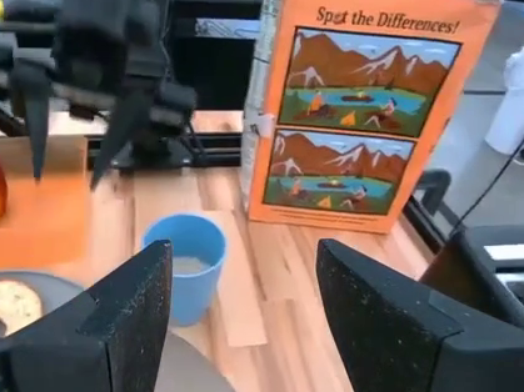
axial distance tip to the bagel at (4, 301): 232 millimetres.
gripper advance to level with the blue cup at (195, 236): 275 millimetres.
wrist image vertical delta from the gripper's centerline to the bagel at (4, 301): Down by 189 millimetres.
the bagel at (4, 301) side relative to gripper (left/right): Left.
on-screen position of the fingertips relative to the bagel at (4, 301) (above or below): Above.
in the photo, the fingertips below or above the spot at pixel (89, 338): Above.
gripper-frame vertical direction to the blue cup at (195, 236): Down.
